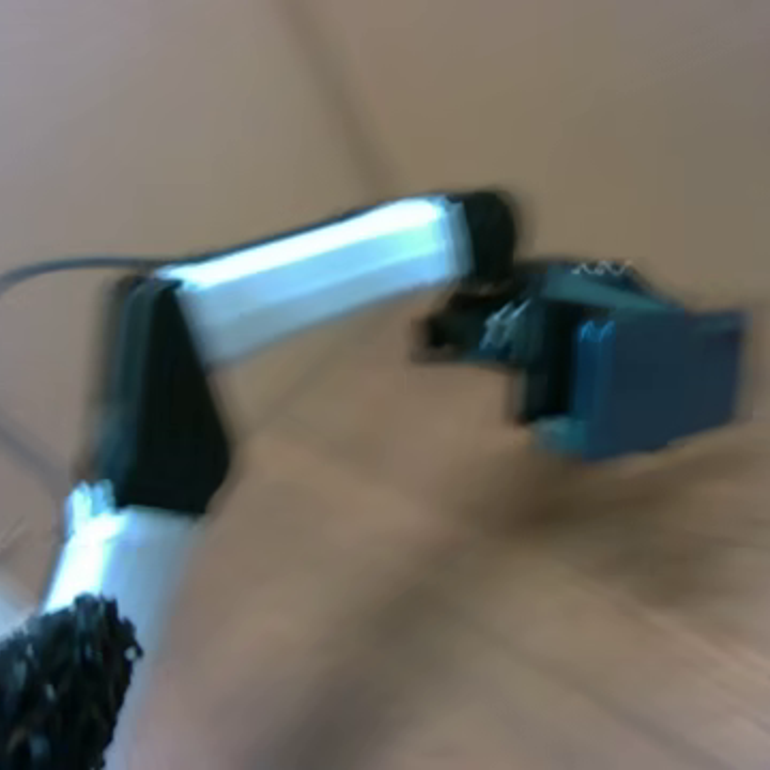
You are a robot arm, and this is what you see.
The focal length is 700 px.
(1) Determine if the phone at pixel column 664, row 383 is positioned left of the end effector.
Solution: Nope.
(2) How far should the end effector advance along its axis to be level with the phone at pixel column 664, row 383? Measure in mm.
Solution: 271
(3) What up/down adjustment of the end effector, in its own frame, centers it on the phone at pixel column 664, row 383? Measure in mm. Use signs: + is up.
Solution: -86
